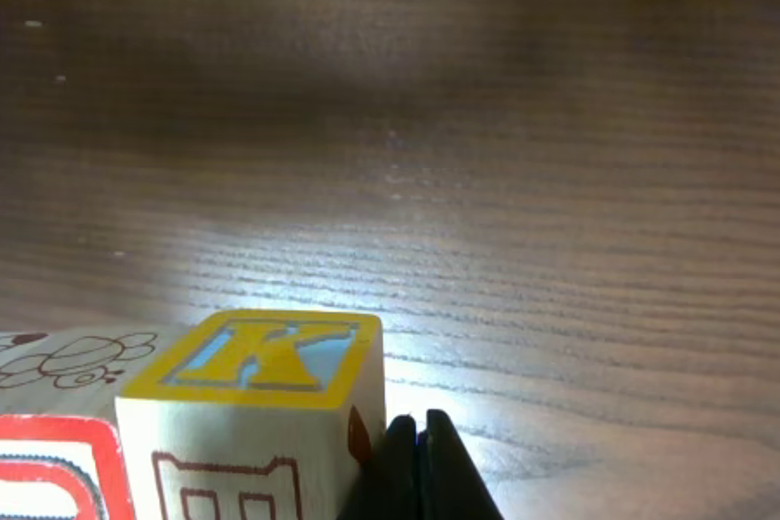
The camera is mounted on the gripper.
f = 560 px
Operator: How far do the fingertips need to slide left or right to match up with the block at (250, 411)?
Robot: 0.020 metres to the left, more or less.
